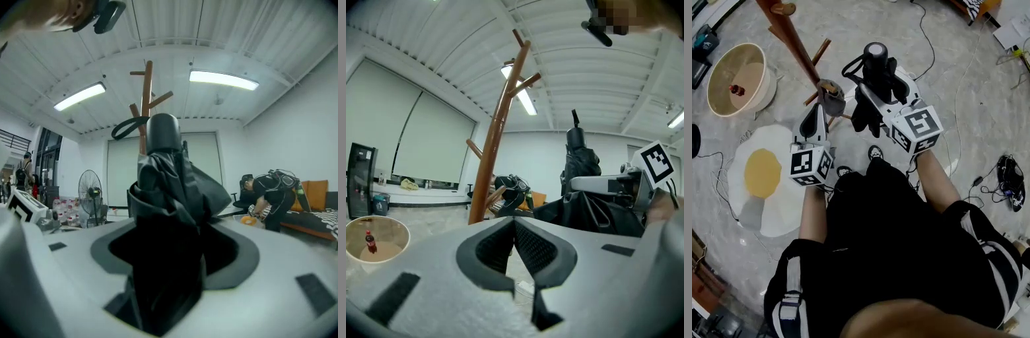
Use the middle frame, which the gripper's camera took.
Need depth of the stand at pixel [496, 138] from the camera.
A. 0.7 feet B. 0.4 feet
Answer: A
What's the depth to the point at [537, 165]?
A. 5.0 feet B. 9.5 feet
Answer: B
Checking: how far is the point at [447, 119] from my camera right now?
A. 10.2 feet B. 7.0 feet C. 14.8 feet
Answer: B
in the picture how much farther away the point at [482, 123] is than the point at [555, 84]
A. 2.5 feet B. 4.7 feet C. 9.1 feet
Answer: B
